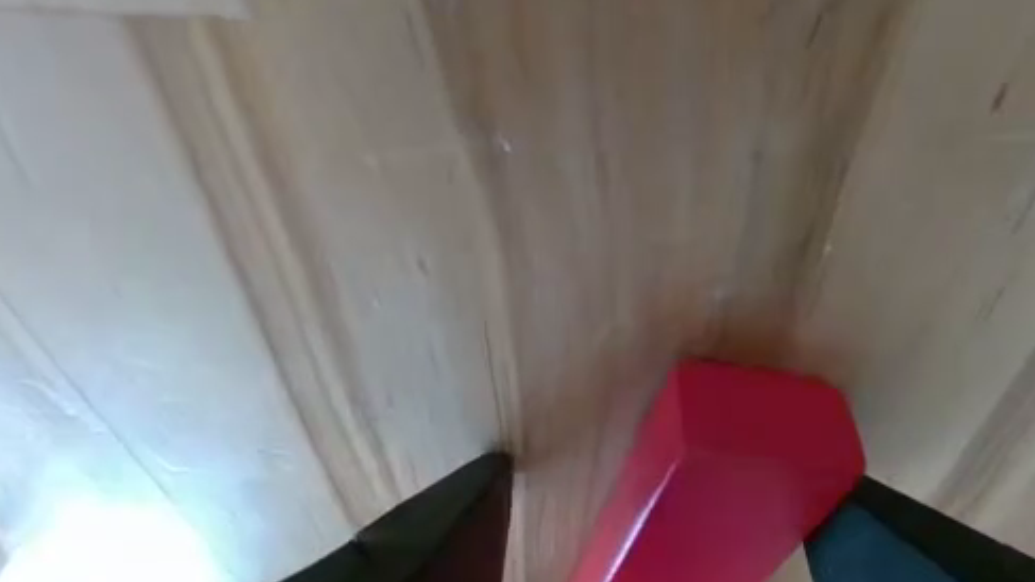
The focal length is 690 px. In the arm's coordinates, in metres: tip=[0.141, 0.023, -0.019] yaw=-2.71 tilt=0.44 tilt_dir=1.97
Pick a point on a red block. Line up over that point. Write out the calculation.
Red block: pixel (742, 468)
Spot straight below the gripper: (667, 490)
Offset right in the image: about 0.008 m
Offset up in the image: about 0.022 m
Image right, in the arm's axes = (cos(yaw), sin(yaw)) = (cos(-2.71), sin(-2.71)) = (-0.908, -0.418)
Image up, in the arm's axes = (-sin(yaw), cos(yaw)) = (0.418, -0.908)
Move = offset right * image right + offset up * image up = 0.008 * (-0.908, -0.418) + 0.022 * (0.418, -0.908) = (0.002, -0.023) m
Target = tip + move = (0.141, 0.023) + (0.002, -0.023) = (0.143, 0.000) m
Length of the move = sqrt(0.002^2 + (-0.023)^2) = 0.023 m
Lined up before the move (within 0.02 m)? 0.023 >= 0.02, so no
